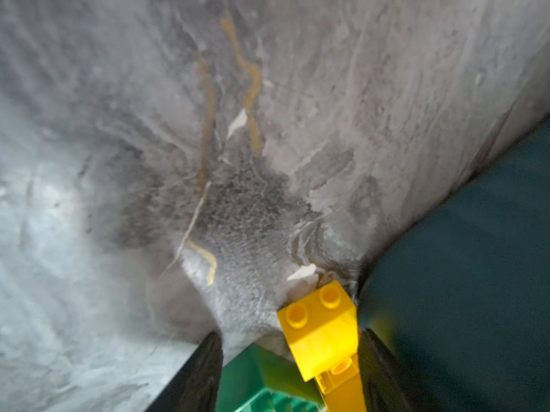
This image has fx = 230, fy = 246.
**What's the depth of the spot at (x=483, y=330) in this frame, in cm? Digits only.**
6.3

**camera to the yellow brick at (x=319, y=331) distance pls
Use cm. Digits only.**
9.3

**Find the depth of the spot at (x=482, y=126). Use cm. Digits only.**
9.3

